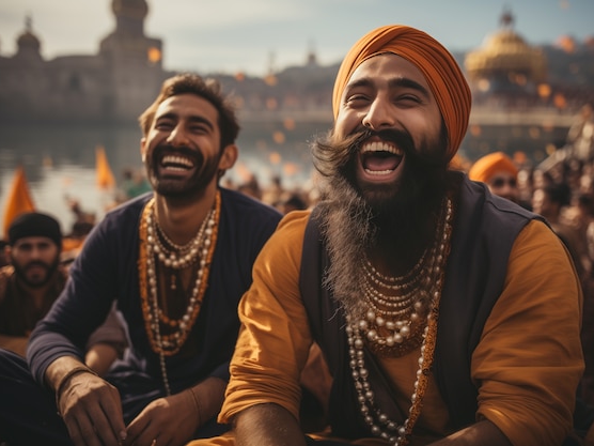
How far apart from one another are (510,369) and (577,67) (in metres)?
78.7

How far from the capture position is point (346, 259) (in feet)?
5.30

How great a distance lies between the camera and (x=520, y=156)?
23.3 meters

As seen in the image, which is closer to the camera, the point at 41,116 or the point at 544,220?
the point at 544,220

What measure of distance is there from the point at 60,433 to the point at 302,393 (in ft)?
2.92

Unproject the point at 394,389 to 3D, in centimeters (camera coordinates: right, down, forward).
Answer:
(30, 51, 162)

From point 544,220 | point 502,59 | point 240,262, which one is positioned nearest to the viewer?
point 544,220

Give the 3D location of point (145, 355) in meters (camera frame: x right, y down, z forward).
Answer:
(-0.65, 0.57, 2.26)

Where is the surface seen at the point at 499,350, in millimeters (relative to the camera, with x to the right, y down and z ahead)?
(516, 324, 1344)

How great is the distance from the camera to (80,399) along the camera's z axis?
5.54ft

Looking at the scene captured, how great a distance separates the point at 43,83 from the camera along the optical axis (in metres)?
45.8

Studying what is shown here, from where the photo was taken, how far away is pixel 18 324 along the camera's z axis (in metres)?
2.85

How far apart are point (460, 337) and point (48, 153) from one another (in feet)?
142

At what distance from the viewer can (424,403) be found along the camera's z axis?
156 cm

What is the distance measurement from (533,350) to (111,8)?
5458cm

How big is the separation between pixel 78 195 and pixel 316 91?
2854cm

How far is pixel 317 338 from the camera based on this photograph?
69.2 inches

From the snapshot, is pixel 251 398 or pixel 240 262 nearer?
pixel 251 398

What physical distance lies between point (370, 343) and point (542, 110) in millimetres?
27506

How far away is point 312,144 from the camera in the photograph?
1.83m

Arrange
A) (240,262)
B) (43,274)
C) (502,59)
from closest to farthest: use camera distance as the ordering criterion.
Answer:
1. (240,262)
2. (43,274)
3. (502,59)

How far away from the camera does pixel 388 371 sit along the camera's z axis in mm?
1619
